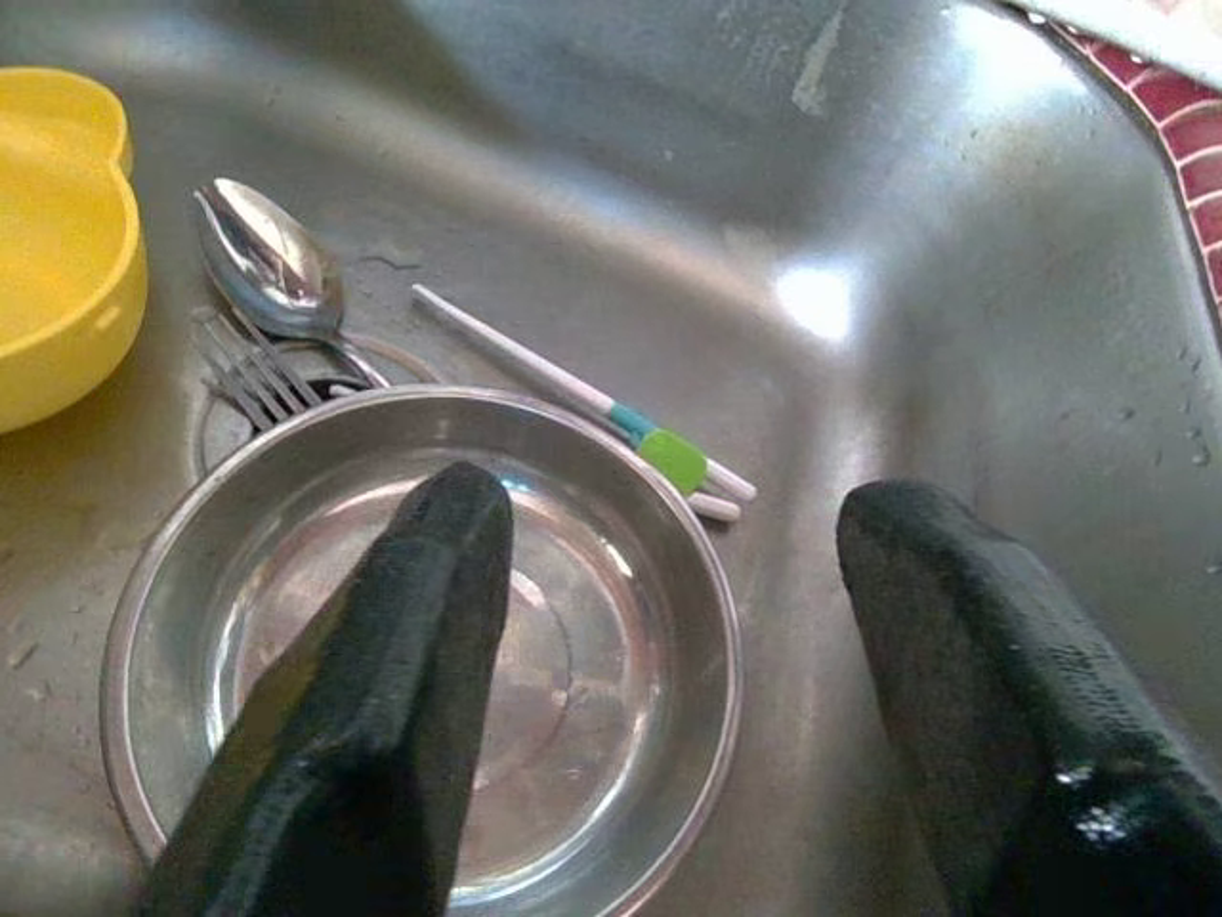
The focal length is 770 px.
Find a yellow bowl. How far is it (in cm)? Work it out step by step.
Location: (86, 157)
Opposite edges: (73, 73), (73, 402)
Size in pixels = 402 - 73 = 329 px
Actual size ≈ 10.0 cm
Distance = focal length × actual size / size in pixels = 770 × 10.0 / 329 = 23.4 cm
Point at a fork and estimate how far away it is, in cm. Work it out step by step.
Location: (260, 383)
Opposite edges: (223, 390), (273, 344)
Size in pixels = √((273 - 223)² + (390 - 344)²) = 68 px
Actual size ≈ 2.2 cm
Distance = focal length × actual size / size in pixels = 770 × 2.2 / 68 = 24.9 cm
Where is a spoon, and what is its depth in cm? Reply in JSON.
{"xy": [264, 262], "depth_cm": 27.4}
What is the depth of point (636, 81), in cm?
28.1
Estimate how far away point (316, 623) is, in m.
0.07
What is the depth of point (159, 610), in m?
0.17
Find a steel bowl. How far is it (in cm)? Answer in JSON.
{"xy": [617, 686], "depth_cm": 20.9}
